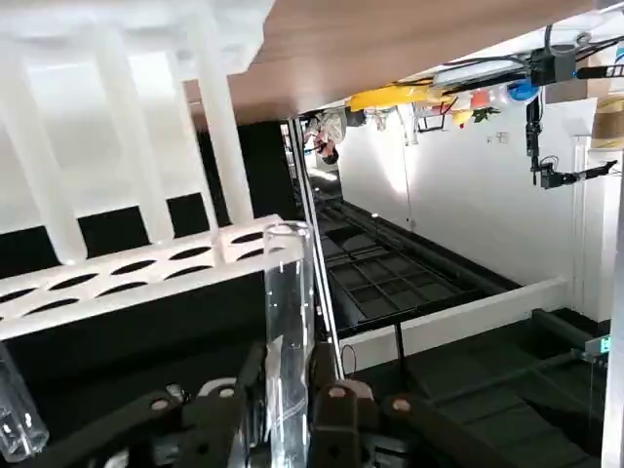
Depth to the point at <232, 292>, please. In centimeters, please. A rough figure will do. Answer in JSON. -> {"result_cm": 145}
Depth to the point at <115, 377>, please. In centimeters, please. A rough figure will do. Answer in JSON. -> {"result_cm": 140}
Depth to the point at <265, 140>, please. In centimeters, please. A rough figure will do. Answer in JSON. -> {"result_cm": 135}
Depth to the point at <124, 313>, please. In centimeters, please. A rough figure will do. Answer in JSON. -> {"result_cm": 137}
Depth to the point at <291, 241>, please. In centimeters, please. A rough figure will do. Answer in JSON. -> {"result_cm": 13}
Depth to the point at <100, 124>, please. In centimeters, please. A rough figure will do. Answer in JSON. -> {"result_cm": 15}
